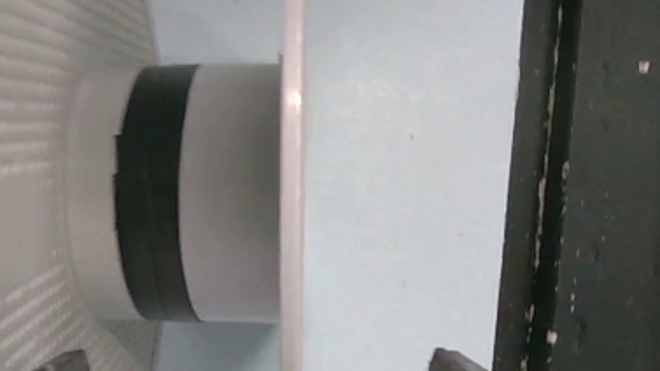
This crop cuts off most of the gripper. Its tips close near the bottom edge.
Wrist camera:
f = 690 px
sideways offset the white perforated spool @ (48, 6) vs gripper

left 5.2 centimetres

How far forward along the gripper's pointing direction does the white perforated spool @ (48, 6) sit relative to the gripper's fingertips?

approximately 8.0 centimetres

